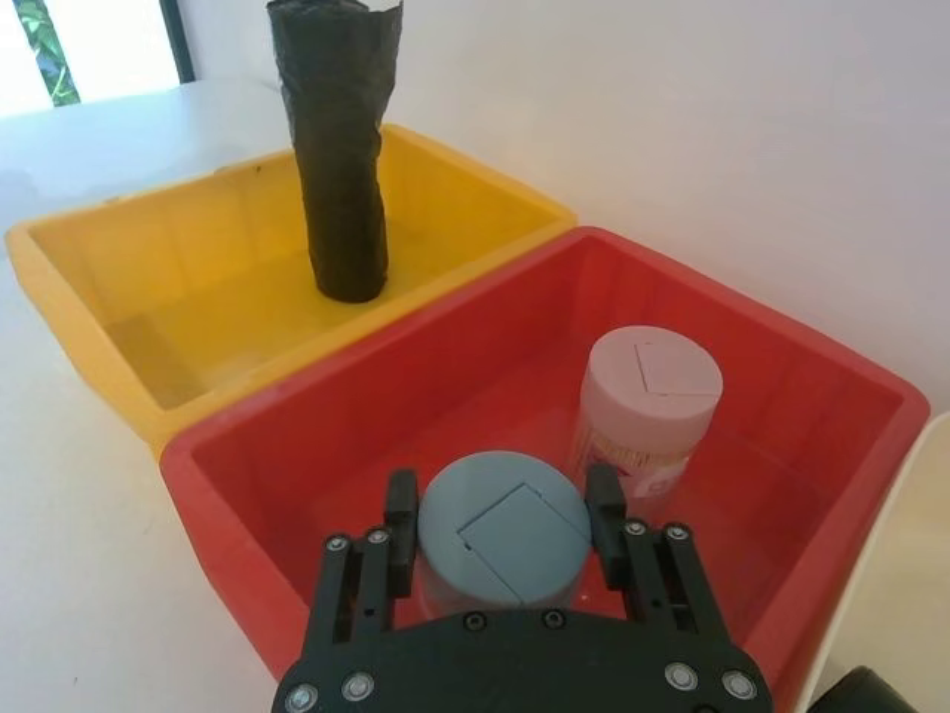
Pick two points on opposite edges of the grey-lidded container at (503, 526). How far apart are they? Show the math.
Real span ≈ 4.6 cm
Edge pixels: (419, 529), (590, 529)
Span in the image = 590 − 419 = 171 px
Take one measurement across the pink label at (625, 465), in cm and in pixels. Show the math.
Real span ≈ 3.8 cm
Edge pixels: (575, 453), (676, 479)
Span in the image = √((676 − 575)² + (479 − 453)²) = 104 px
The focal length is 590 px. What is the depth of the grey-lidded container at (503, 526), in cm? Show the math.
Depth = focal length × real span / span in the image = 590 × 4.6 / 171 = 15.9 cm
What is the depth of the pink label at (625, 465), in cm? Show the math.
Depth = focal length × real span / span in the image = 590 × 3.8 / 104 = 21.6 cm
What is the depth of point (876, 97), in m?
0.247
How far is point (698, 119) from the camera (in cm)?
30.9
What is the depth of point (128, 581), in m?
0.231
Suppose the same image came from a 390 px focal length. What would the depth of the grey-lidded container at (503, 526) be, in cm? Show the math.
Depth = focal length × real span / span in the image = 390 × 4.6 / 171 = 10.5 cm
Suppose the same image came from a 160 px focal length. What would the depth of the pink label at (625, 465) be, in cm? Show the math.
Depth = focal length × real span / span in the image = 160 × 3.8 / 104 = 5.8 cm
